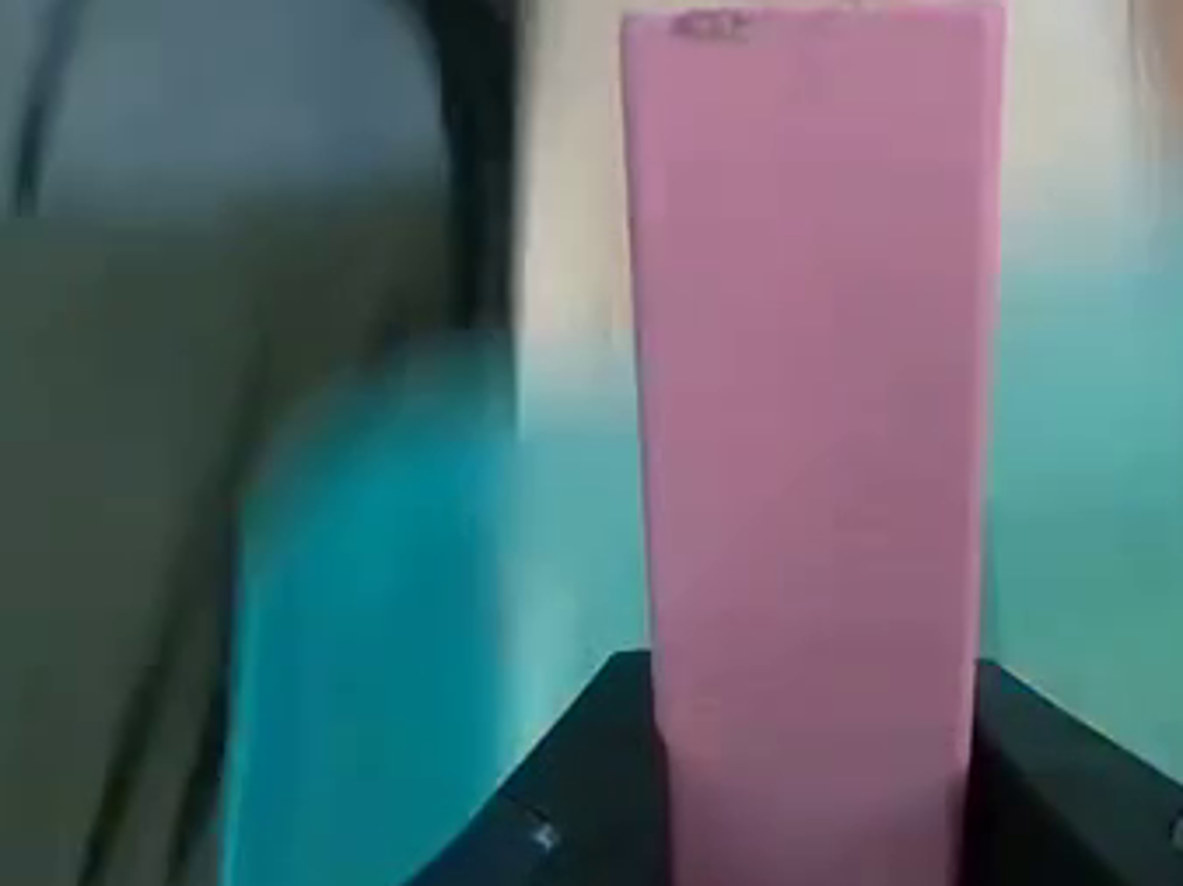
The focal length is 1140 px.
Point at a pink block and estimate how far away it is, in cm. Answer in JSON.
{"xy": [810, 110], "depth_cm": 7.1}
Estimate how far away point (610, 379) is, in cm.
23.4
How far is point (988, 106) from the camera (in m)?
0.070
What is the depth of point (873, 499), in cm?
7.8
